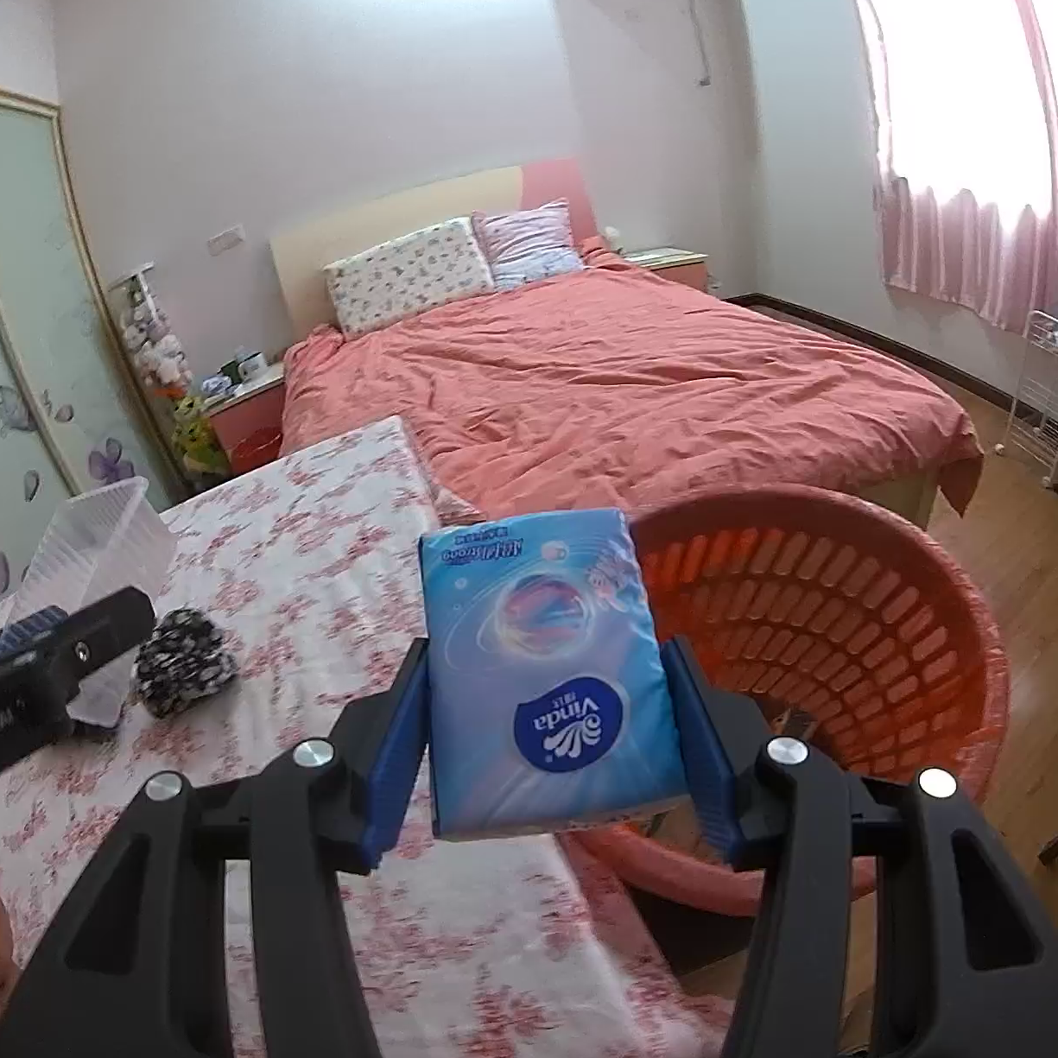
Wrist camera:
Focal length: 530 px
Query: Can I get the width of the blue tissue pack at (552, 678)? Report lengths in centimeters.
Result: 5
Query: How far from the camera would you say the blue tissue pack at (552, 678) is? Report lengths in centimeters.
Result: 10
